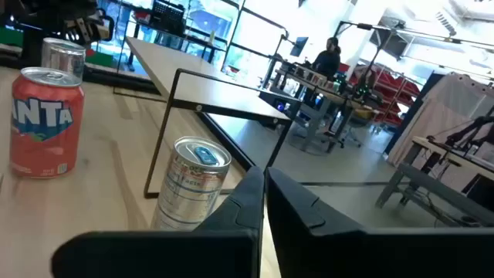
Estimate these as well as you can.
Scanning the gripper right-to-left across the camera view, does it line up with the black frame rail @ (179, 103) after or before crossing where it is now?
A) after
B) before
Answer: A) after
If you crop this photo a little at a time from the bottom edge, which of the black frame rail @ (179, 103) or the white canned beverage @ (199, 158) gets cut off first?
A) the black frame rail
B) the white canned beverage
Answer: B) the white canned beverage
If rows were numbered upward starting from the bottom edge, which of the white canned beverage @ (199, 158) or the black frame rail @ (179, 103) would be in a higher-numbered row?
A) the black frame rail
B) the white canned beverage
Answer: A) the black frame rail
